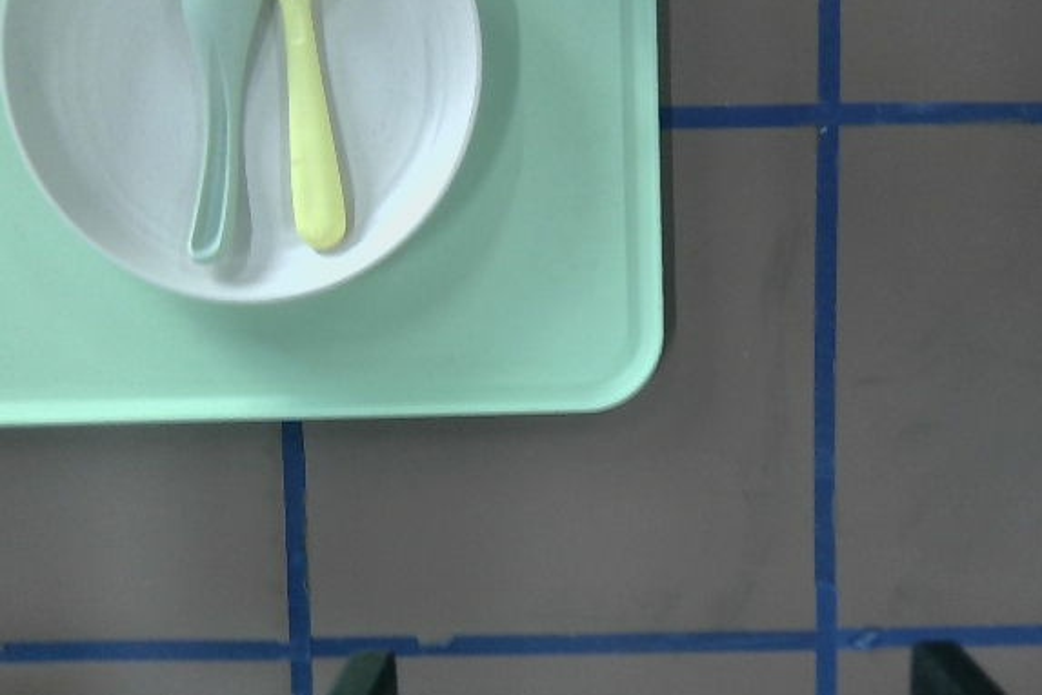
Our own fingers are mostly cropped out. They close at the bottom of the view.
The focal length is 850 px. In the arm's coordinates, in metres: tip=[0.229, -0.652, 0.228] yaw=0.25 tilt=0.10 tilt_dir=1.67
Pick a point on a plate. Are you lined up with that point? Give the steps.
Plate: at (102, 84)
Going straight down, the gripper lands at: (609, 484)
Error right in the image ≈ -0.217 m
Error up in the image ≈ 0.183 m
Image right, in the arm's axes = (cos(yaw), sin(yaw)) = (cos(0.25), sin(0.25)) = (0.969, 0.247)
Image up, in the arm's axes = (-sin(yaw), cos(yaw)) = (-0.247, 0.969)
Move = error right · image right + error up · image up = -0.217 · (0.969, 0.247) + 0.183 · (-0.247, 0.969) = (-0.255, 0.124) m
Target = tip + move = (0.229, -0.652) + (-0.255, 0.124) = (-0.026, -0.528) m
Length of the move = √((-0.255)² + 0.124²) = 0.284 m
Lined up (within 0.02 m)? 0.284 ≥ 0.02, so no
